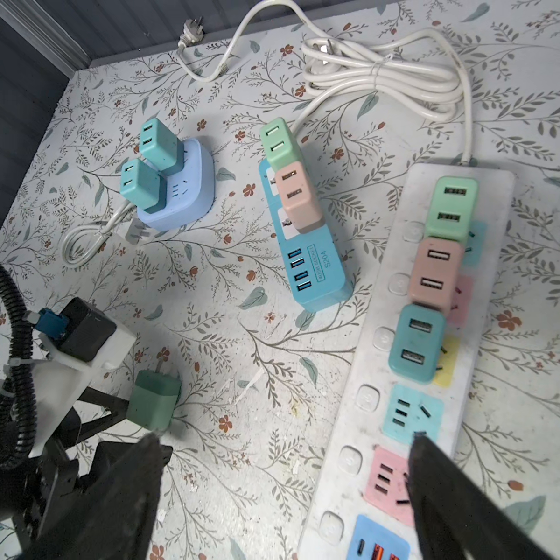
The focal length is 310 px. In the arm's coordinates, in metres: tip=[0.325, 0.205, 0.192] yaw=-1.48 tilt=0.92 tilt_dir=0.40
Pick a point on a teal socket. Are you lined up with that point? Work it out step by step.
Teal socket: at (411, 412)
Going straight down, the gripper lands at: (362, 426)
Error right in the image ~ 0.035 m
Error up in the image ~ 0.009 m
Image right, in the arm's axes = (cos(yaw), sin(yaw)) = (cos(-1.48), sin(-1.48)) = (0.091, -0.996)
Image up, in the arm's axes = (-sin(yaw), cos(yaw)) = (0.996, 0.091)
Move = error right * image right + error up * image up = 0.035 * (0.091, -0.996) + 0.009 * (0.996, 0.091) = (0.012, -0.034) m
New position = tip + move = (0.325, 0.205) + (0.012, -0.034) = (0.337, 0.171) m
Length of the move = sqrt(0.012**2 + (-0.034)**2) = 0.036 m
Lined up (within 0.02 m)? 0.036 >= 0.02, so no
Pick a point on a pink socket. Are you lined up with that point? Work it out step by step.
Pink socket: at (387, 477)
Going straight down, the gripper lands at: (362, 426)
Error right in the image ~ 0.013 m
Error up in the image ~ -0.029 m
Image right, in the arm's axes = (cos(yaw), sin(yaw)) = (cos(-1.48), sin(-1.48)) = (0.091, -0.996)
Image up, in the arm's axes = (-sin(yaw), cos(yaw)) = (0.996, 0.091)
Move = error right * image right + error up * image up = 0.013 * (0.091, -0.996) + (-0.029) * (0.996, 0.091) = (-0.028, -0.016) m
New position = tip + move = (0.325, 0.205) + (-0.028, -0.016) = (0.297, 0.189) m
Length of the move = sqrt((-0.028)**2 + (-0.016)**2) = 0.032 m
Lined up (within 0.02 m)? 0.032 >= 0.02, so no
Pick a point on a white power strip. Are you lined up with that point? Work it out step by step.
White power strip: at (358, 369)
Going straight down, the gripper lands at: (362, 426)
Error right in the image ~ 0.000 m
Error up in the image ~ 0.037 m
Image right, in the arm's axes = (cos(yaw), sin(yaw)) = (cos(-1.48), sin(-1.48)) = (0.091, -0.996)
Image up, in the arm's axes = (-sin(yaw), cos(yaw)) = (0.996, 0.091)
Move = error right * image right + error up * image up = 0.000 * (0.091, -0.996) + 0.037 * (0.996, 0.091) = (0.037, 0.003) m
New position = tip + move = (0.325, 0.205) + (0.037, 0.003) = (0.362, 0.208) m
Length of the move = sqrt(0.037**2 + 0.003**2) = 0.037 m
Lined up (within 0.02 m)? 0.037 >= 0.02, so no
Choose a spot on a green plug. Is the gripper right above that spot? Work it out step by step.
Green plug: at (153, 400)
Going straight down, the gripper lands at: (362, 426)
Error right in the image ~ -0.200 m
Error up in the image ~ 0.020 m
Image right, in the arm's axes = (cos(yaw), sin(yaw)) = (cos(-1.48), sin(-1.48)) = (0.091, -0.996)
Image up, in the arm's axes = (-sin(yaw), cos(yaw)) = (0.996, 0.091)
Move = error right * image right + error up * image up = -0.200 * (0.091, -0.996) + 0.020 * (0.996, 0.091) = (0.002, 0.201) m
New position = tip + move = (0.325, 0.205) + (0.002, 0.201) = (0.327, 0.406) m
Length of the move = sqrt(0.002**2 + 0.201**2) = 0.201 m
Lined up (within 0.02 m)? 0.201 >= 0.02, so no
